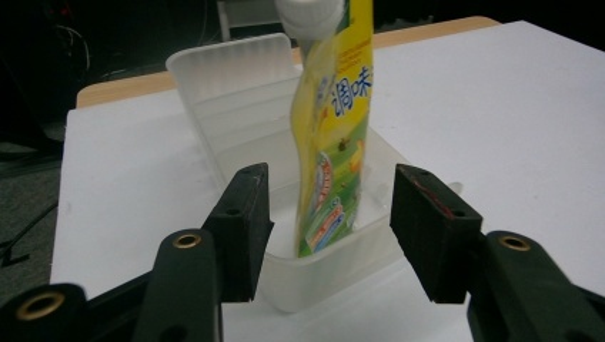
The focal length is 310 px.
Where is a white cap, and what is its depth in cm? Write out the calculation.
Pixel: (311, 17)
Endpoints: (281, 19), (340, 19)
Span in the image = 340 - 281 = 59 px
Real span ≈ 1.9 cm
Depth = focal length · real span / span in the image = 310 · 1.9 / 59 = 10.0 cm
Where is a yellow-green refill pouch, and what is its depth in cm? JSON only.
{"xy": [328, 24], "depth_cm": 9.8}
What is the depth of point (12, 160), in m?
1.179
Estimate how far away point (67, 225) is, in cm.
25.8
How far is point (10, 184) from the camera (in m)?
1.101
